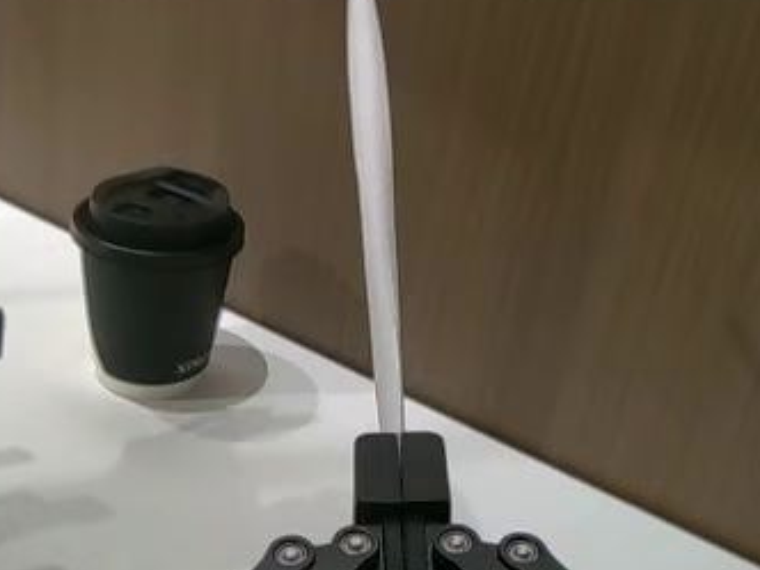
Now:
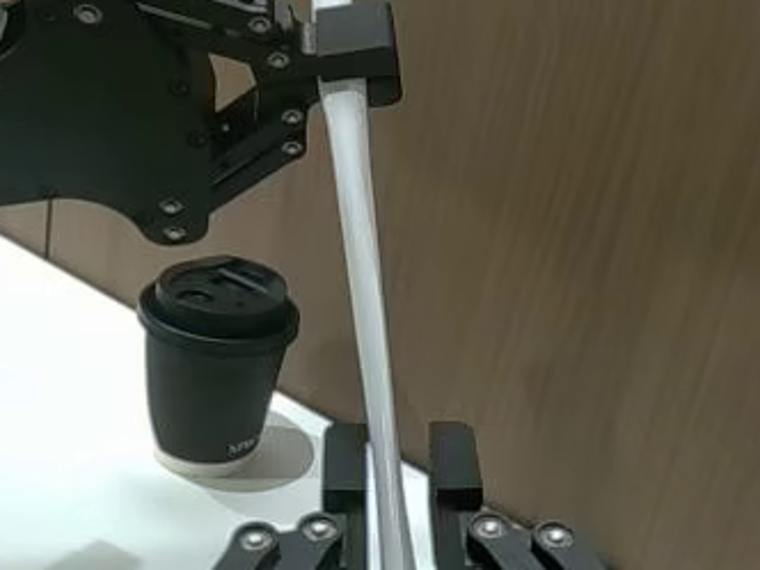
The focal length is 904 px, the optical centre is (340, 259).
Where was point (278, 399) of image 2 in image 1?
[226, 316]
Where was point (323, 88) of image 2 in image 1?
moved
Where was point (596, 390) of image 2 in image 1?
[556, 287]
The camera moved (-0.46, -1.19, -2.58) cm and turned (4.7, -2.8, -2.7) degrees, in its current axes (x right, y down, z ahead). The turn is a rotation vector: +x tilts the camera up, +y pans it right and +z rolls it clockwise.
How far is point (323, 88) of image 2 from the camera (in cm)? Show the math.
Same point in image 1: it moved, so can't triangulate
Estimated depth ~ 21.8 cm
